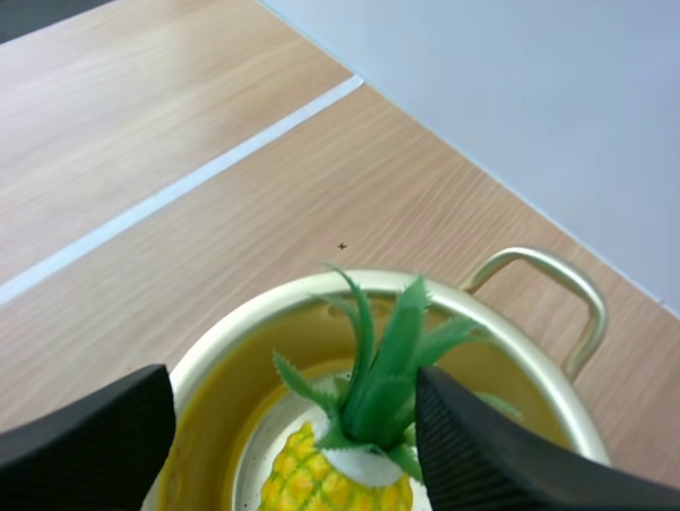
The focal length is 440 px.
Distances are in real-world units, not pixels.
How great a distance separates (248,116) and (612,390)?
0.965 feet

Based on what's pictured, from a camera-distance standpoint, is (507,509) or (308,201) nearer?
(507,509)

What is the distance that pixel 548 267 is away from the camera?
0.877 ft

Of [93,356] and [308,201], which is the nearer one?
[93,356]

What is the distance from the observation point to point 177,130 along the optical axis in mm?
319

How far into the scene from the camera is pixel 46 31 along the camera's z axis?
1.220ft

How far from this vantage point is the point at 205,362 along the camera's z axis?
6.38 inches

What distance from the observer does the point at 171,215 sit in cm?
28.1

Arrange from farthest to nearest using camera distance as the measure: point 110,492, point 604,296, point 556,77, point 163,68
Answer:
point 163,68, point 604,296, point 556,77, point 110,492

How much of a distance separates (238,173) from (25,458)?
0.829 ft

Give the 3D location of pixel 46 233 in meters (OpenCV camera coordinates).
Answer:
(-0.181, -0.013, 0.271)

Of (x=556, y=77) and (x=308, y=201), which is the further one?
(x=308, y=201)

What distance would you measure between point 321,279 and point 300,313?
0.65 inches

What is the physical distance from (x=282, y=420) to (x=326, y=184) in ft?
0.512

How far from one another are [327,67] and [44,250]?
0.803 feet

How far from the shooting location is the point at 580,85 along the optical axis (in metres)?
0.217

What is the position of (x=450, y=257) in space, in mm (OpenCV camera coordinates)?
(68, 2, 270)

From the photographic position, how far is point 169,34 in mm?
375

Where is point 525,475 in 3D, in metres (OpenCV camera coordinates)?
(0.026, 0.031, 0.060)

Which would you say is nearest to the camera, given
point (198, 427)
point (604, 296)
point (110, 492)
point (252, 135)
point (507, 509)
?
point (507, 509)

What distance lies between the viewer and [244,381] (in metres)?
0.189

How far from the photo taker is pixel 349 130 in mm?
324

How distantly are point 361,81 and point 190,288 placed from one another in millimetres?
212
